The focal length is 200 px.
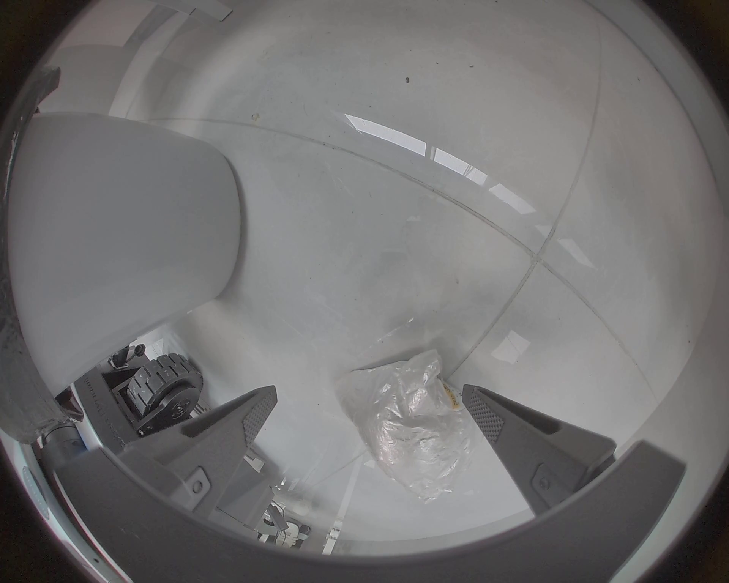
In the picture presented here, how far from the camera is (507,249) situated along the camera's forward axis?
0.389 feet

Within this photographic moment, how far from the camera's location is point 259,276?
0.177 m

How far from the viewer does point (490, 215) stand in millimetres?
115

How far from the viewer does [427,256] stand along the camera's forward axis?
0.135 metres

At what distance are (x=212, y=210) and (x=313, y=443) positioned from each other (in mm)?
316

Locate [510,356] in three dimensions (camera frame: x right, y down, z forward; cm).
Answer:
(12.4, 5.5, 13.9)

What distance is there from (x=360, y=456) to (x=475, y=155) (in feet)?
1.158

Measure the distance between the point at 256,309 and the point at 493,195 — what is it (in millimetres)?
231

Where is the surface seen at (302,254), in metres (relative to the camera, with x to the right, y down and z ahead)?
(-0.052, -0.031, 0.159)

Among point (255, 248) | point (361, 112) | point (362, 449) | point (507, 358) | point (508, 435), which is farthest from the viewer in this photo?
point (362, 449)

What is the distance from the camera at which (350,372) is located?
0.596 feet

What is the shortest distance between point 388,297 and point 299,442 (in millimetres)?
280

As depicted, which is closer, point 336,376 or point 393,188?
point 393,188

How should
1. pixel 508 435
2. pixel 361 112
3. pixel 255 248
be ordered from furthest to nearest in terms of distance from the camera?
pixel 255 248 → pixel 361 112 → pixel 508 435

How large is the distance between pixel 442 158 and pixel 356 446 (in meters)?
0.322

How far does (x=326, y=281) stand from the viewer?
0.525 feet

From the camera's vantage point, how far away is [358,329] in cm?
16.6

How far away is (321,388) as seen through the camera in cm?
19.9

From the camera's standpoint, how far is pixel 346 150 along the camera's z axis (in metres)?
0.125

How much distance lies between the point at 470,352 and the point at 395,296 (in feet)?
0.260

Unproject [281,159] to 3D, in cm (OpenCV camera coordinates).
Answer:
(-7.1, -11.1, 13.9)

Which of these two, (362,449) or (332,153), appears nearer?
(332,153)
